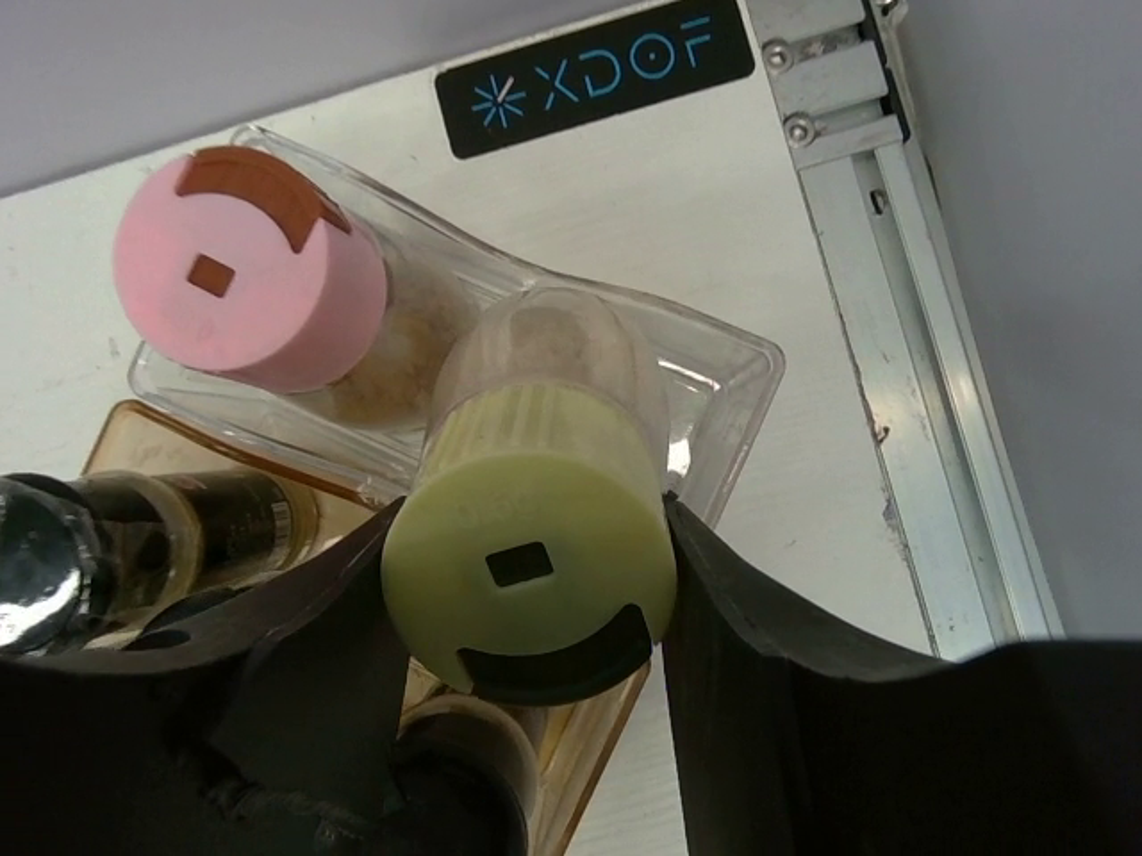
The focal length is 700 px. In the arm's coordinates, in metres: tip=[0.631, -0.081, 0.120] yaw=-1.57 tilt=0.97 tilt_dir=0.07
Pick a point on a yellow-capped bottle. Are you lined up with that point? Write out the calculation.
Yellow-capped bottle: at (536, 448)
Going straight down, the gripper lands at: (541, 516)
Offset right in the image: about 0.005 m
Offset up in the image: about 0.012 m
Image right, in the arm's axes = (cos(yaw), sin(yaw)) = (cos(-1.57), sin(-1.57)) = (0.001, -1.000)
Image up, in the arm's axes = (-sin(yaw), cos(yaw)) = (1.000, 0.001)
Move = offset right * image right + offset up * image up = 0.005 * (0.001, -1.000) + 0.012 * (1.000, 0.001) = (0.012, -0.005) m
Goal = tip + move = (0.631, -0.081) + (0.012, -0.005) = (0.643, -0.086) m
Length of the move = sqrt(0.012^2 + (-0.005)^2) = 0.013 m
Lined up (within 0.02 m)? 0.013 < 0.02, so yes
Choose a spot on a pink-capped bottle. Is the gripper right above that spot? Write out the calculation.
Pink-capped bottle: at (250, 268)
Going straight down, the gripper lands at: (541, 516)
Offset right in the image: about -0.057 m
Offset up in the image: about 0.049 m
Image right, in the arm's axes = (cos(yaw), sin(yaw)) = (cos(-1.57), sin(-1.57)) = (0.001, -1.000)
Image up, in the arm's axes = (-sin(yaw), cos(yaw)) = (1.000, 0.001)
Move = offset right * image right + offset up * image up = -0.057 * (0.001, -1.000) + 0.049 * (1.000, 0.001) = (0.049, 0.057) m
Goal = tip + move = (0.631, -0.081) + (0.049, 0.057) = (0.680, -0.024) m
Length of the move = sqrt(0.049^2 + 0.057^2) = 0.075 m
Lined up (within 0.02 m)? 0.075 >= 0.02, so no
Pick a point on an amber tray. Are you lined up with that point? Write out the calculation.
Amber tray: at (129, 434)
Going straight down, the gripper lands at: (541, 516)
Offset right in the image: about -0.119 m
Offset up in the image: about 0.020 m
Image right, in the arm's axes = (cos(yaw), sin(yaw)) = (cos(-1.57), sin(-1.57)) = (0.001, -1.000)
Image up, in the arm's axes = (-sin(yaw), cos(yaw)) = (1.000, 0.001)
Move = offset right * image right + offset up * image up = -0.119 * (0.001, -1.000) + 0.020 * (1.000, 0.001) = (0.020, 0.119) m
Goal = tip + move = (0.631, -0.081) + (0.020, 0.119) = (0.651, 0.038) m
Length of the move = sqrt(0.020^2 + 0.119^2) = 0.121 m
Lined up (within 0.02 m)? 0.121 >= 0.02, so no
